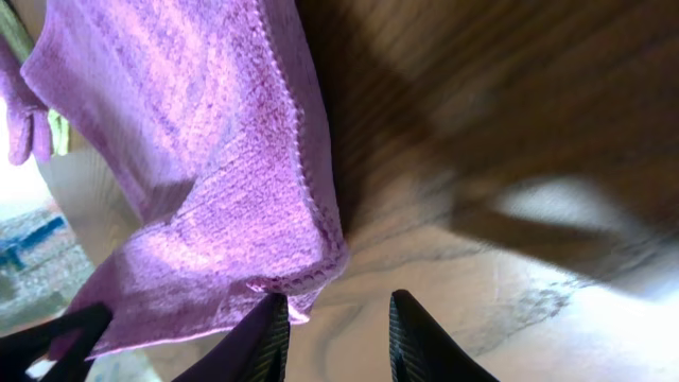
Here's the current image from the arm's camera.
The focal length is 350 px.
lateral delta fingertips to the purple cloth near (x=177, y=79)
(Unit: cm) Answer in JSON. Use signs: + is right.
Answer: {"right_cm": -8.3}
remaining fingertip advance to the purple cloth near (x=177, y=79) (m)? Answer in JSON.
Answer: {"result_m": 0.113}
